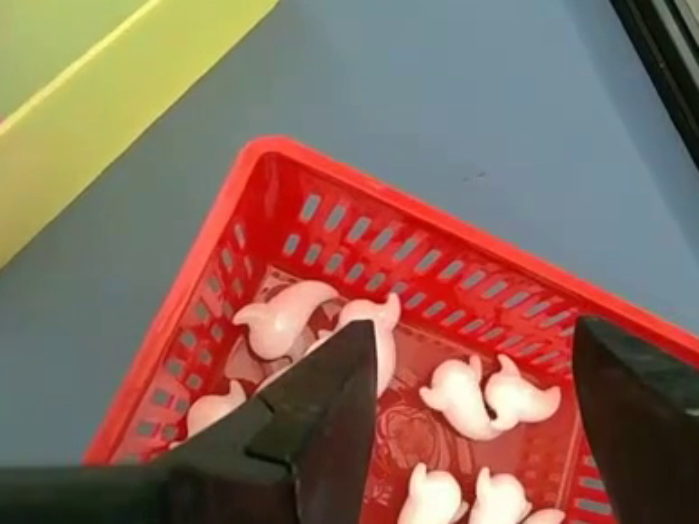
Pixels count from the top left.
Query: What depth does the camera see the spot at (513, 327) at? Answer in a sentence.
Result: From the lens, the spot at (513, 327) is about 0.178 m away.
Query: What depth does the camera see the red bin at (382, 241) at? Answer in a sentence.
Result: From the lens, the red bin at (382, 241) is about 0.162 m away.
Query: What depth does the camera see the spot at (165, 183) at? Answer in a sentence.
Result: From the lens, the spot at (165, 183) is about 0.190 m away.
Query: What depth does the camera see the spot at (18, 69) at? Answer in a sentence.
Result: From the lens, the spot at (18, 69) is about 0.187 m away.
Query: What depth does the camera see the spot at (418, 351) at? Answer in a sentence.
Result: From the lens, the spot at (418, 351) is about 0.191 m away.
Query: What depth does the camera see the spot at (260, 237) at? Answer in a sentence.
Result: From the lens, the spot at (260, 237) is about 0.168 m away.
